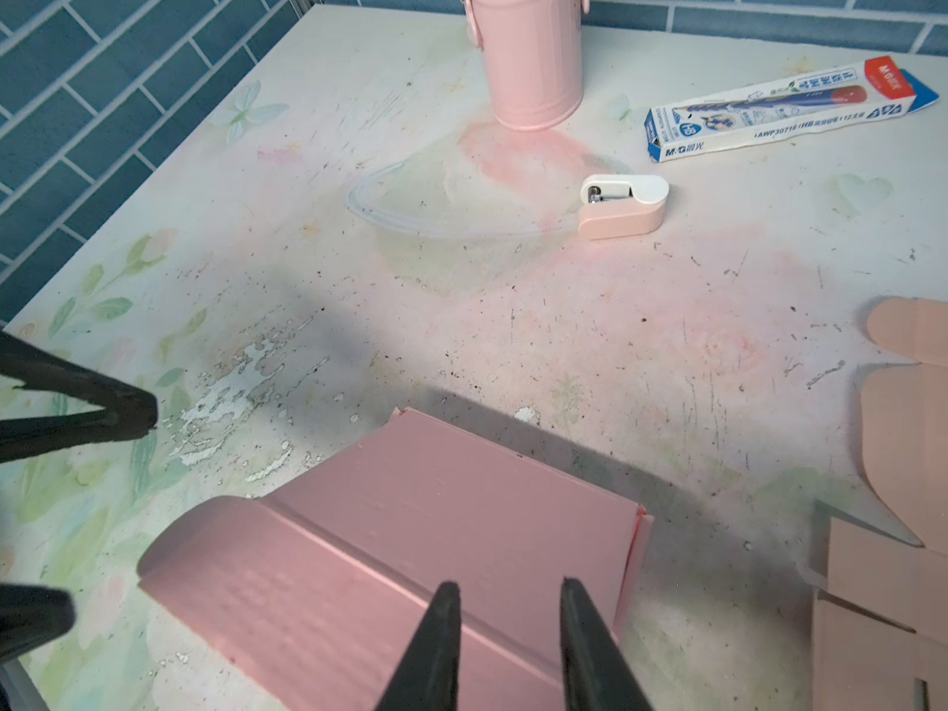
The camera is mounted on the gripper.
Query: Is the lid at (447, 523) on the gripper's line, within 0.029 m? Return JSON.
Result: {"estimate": false}
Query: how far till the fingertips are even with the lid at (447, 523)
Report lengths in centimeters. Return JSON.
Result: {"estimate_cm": 7}
